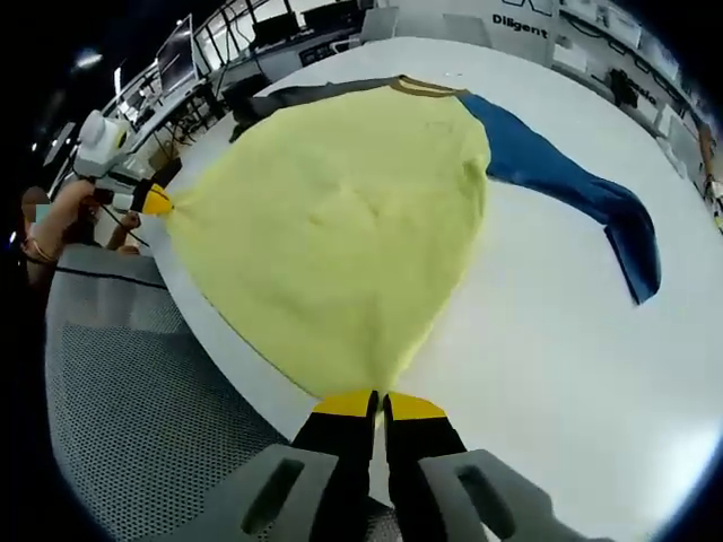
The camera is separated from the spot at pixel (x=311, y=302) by 0.16 m.
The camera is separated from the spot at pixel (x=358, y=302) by 0.15 m.
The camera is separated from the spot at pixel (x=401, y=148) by 0.22 m.
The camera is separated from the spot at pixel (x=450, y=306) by 0.15 m.
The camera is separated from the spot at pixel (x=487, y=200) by 0.18 m.
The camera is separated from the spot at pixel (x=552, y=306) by 0.14 m.
